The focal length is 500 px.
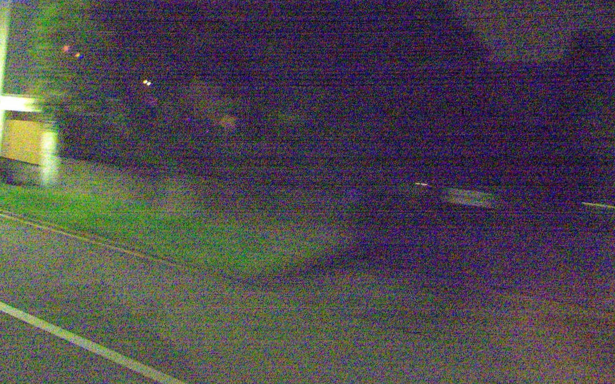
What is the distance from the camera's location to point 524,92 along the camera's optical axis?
5171 centimetres

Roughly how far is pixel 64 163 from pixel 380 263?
24.6 ft

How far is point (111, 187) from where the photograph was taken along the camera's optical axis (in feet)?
33.7

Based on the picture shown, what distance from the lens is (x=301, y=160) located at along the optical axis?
8391mm

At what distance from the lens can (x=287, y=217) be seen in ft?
27.5

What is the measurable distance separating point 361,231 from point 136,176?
15.6ft

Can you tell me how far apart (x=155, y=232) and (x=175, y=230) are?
1.31ft

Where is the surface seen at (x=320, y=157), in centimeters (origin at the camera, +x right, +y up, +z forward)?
(20, 55, 849)

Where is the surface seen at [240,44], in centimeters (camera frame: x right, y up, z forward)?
(-108, 225, 787)

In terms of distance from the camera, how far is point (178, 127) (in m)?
9.57

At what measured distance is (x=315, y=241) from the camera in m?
8.04

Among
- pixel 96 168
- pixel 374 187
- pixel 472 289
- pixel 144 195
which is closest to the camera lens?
pixel 472 289

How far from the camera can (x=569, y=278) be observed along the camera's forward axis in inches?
305

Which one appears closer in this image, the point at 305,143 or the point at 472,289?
the point at 472,289

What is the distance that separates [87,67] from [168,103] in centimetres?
282

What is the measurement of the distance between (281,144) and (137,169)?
11.1 feet

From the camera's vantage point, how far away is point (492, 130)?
2047 cm

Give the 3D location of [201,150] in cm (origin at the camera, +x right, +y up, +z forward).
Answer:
(-205, 77, 958)

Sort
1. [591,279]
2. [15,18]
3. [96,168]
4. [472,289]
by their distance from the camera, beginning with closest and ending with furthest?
1. [472,289]
2. [591,279]
3. [96,168]
4. [15,18]

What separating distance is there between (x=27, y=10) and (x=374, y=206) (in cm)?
1412

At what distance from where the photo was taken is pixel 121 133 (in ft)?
33.6

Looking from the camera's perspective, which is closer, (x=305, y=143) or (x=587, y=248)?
(x=305, y=143)
